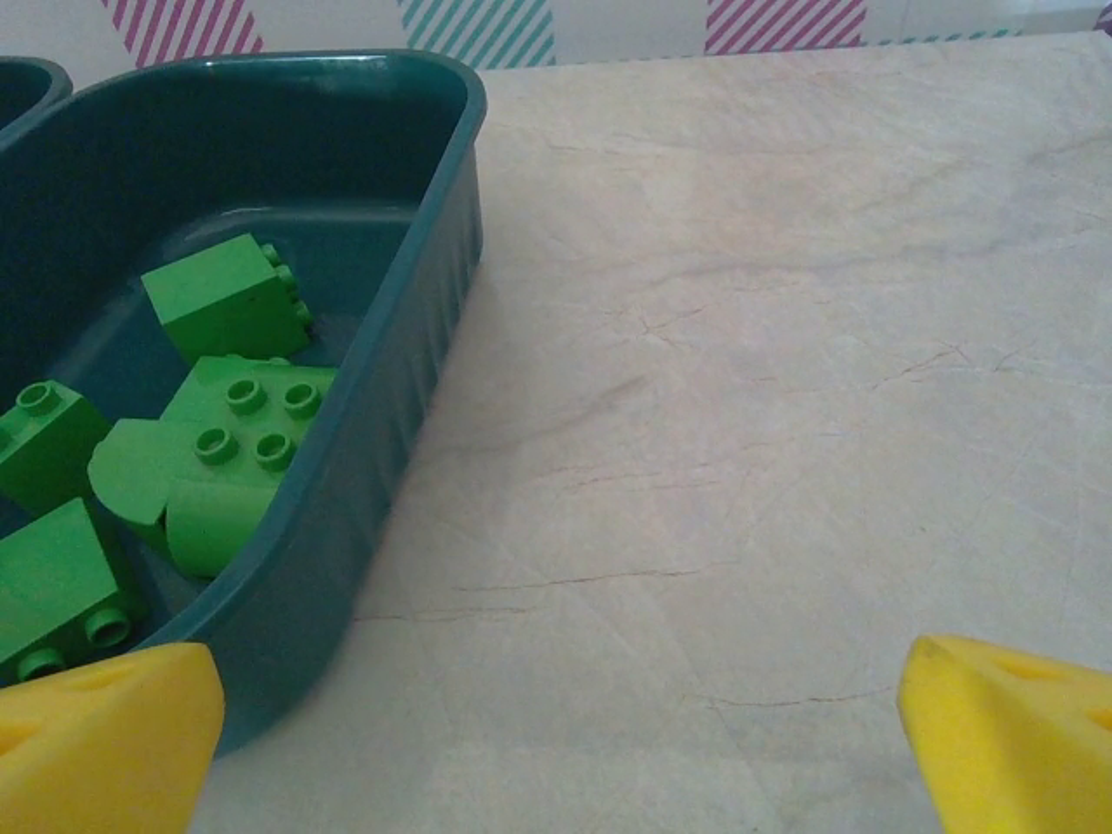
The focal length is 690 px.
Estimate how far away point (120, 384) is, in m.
0.239
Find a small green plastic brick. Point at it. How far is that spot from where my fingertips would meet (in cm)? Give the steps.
Where the fingertips would meet: pixel (558, 676), depth ≈ 9.3 cm
Small green plastic brick: pixel (226, 299), depth ≈ 21.5 cm
Forward = object depth − fingertip depth = 21.5 − 9.3 = 12.2 cm
Right of the fingertips ≈ -10.3 cm
Down from the fingertips ≈ -7.3 cm
Distance = √(forward² + right² + down²) = √(12.2² + (-10.3)² + (-7.3)²) = 17.6 cm
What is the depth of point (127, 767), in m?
0.075
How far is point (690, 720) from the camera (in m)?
0.154
